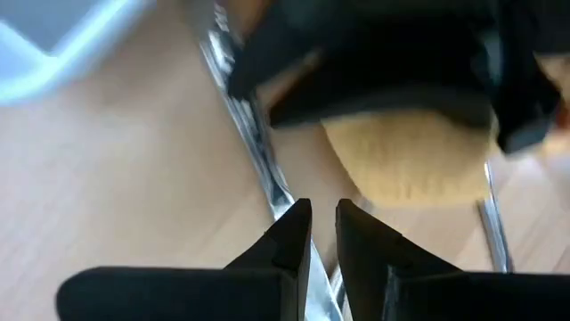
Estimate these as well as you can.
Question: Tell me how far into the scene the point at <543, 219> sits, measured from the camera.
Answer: approx. 8.6 in

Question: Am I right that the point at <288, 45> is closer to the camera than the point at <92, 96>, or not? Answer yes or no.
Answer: yes

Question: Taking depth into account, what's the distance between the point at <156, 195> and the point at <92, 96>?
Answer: approx. 1.9 in

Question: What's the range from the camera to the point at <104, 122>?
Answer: approx. 4.6 in

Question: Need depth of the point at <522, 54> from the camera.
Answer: approx. 3.6 in

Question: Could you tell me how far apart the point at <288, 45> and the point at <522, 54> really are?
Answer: approx. 3.0 in

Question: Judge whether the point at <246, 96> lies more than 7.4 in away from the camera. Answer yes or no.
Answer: no

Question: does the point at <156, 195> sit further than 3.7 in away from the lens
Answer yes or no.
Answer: yes

